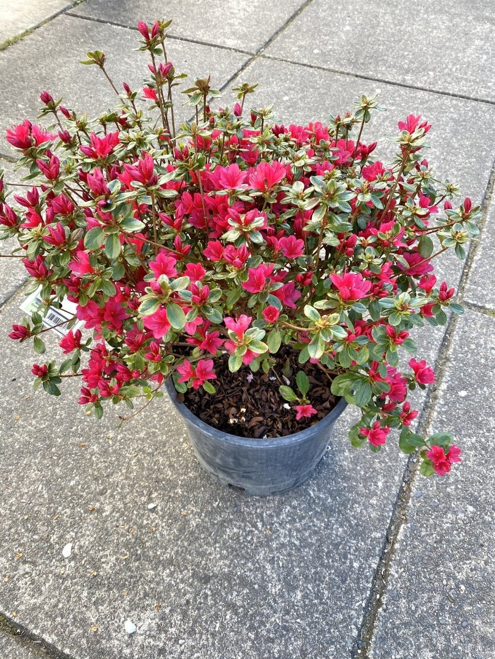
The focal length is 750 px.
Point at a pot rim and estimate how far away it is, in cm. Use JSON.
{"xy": [253, 439], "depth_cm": 106.2}
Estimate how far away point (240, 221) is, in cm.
85.3
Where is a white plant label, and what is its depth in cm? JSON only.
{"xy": [52, 312], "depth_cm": 105.9}
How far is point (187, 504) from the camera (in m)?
1.240
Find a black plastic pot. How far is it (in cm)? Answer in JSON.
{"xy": [257, 453], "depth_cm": 107.8}
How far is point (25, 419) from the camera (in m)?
1.340
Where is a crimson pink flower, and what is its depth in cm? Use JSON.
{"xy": [351, 286], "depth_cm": 85.9}
